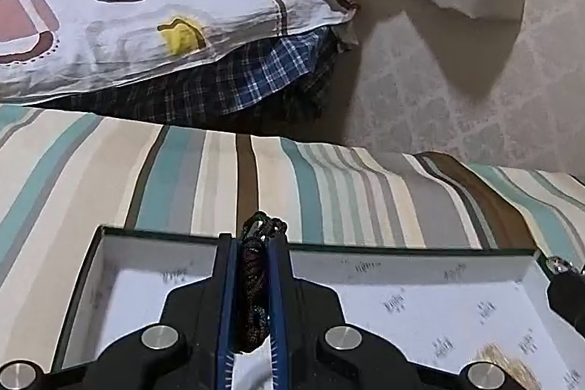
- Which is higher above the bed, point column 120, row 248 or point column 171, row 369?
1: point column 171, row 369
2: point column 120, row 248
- 1
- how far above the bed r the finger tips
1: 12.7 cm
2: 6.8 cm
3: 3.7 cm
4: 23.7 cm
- 1
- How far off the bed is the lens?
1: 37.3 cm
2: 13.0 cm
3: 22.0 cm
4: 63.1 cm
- 3
